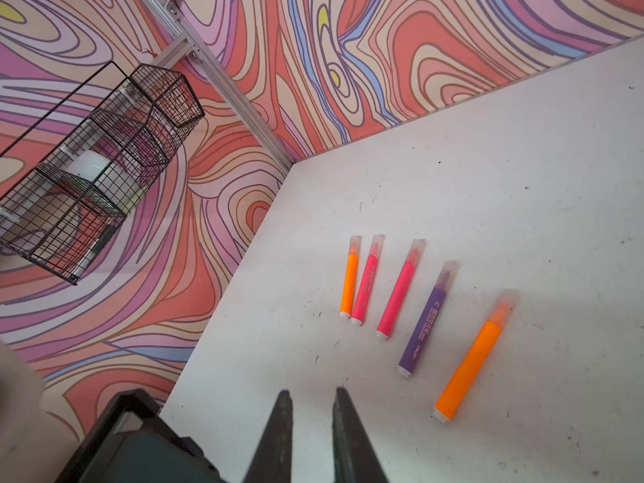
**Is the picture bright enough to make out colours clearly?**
Yes, the light is even and the colours are easy to make out.

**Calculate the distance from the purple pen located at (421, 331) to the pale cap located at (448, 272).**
0.078 meters.

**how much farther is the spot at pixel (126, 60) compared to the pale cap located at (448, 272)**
0.219 meters.

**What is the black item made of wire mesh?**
A wire basket

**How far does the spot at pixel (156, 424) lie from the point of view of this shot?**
0.135 meters.

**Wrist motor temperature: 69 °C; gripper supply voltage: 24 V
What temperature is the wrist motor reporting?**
The wrist motor is reporting 69 °C.

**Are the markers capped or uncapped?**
The markers all have their caps on.

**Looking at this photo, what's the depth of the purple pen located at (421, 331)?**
0.324 meters.

